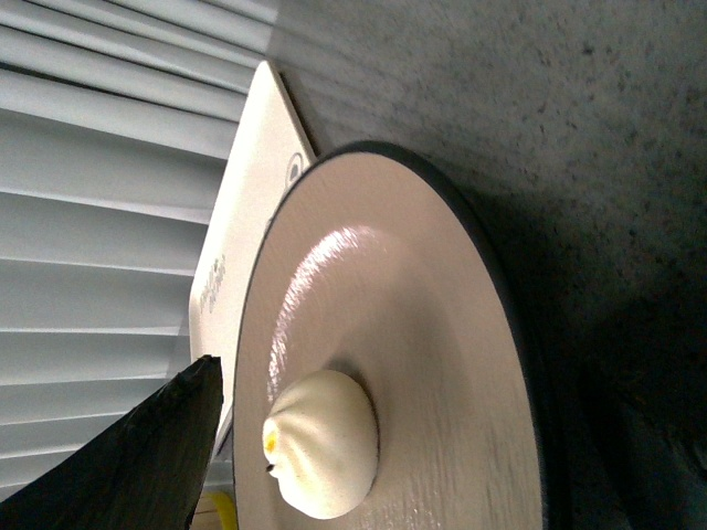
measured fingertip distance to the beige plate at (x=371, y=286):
9.9 cm.
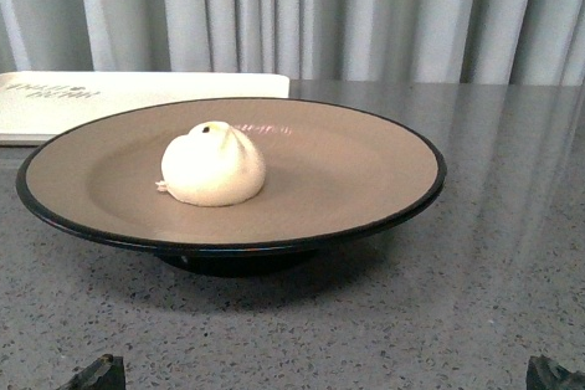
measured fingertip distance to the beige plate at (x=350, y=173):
22.5 cm.
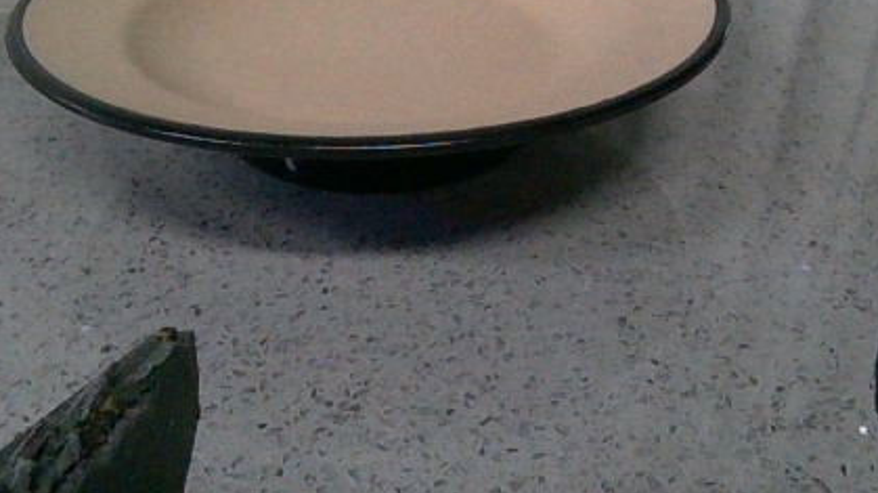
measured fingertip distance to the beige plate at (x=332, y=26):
24.1 cm.
